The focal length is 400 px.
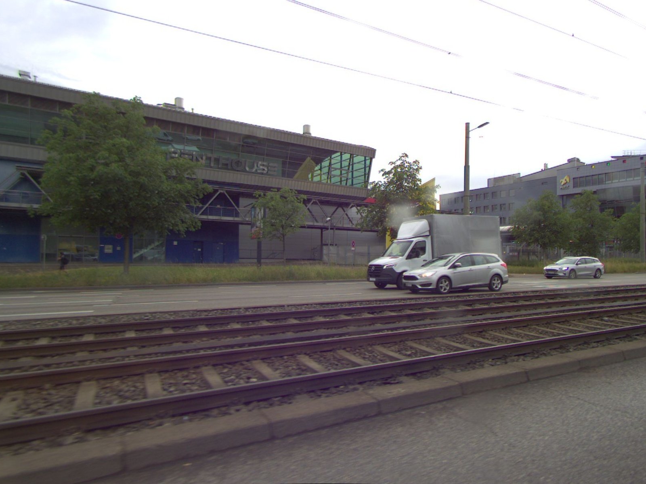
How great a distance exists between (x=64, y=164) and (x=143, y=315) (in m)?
14.5

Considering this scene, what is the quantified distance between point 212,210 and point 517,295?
37336 millimetres

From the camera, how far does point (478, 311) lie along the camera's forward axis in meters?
8.79

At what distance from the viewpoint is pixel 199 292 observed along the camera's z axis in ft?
48.0

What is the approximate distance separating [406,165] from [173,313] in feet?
81.9

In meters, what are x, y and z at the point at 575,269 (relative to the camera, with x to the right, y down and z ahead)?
(16.94, 1.76, 26.41)

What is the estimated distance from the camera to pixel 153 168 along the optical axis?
839 inches

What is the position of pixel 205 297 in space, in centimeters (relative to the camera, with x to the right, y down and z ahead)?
(-381, 172, 1296)

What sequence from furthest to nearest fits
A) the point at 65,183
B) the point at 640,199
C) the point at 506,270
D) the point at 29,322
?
the point at 640,199
the point at 65,183
the point at 506,270
the point at 29,322

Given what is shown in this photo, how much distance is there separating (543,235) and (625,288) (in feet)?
73.2

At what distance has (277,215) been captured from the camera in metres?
25.2

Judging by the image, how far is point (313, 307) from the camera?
9419 millimetres

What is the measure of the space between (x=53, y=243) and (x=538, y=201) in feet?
147

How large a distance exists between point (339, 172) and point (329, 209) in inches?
242

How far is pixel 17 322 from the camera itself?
754cm

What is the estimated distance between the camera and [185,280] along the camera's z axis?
21.7 meters

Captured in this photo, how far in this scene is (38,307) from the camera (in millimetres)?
10566

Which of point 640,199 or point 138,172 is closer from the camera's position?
point 138,172

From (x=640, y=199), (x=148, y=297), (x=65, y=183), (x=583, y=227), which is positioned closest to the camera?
(x=148, y=297)

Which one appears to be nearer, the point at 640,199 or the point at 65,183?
the point at 65,183

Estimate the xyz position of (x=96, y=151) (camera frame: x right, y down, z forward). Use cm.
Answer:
(-1069, -410, 1896)

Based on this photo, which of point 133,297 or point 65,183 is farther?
point 65,183

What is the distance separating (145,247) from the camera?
135 ft
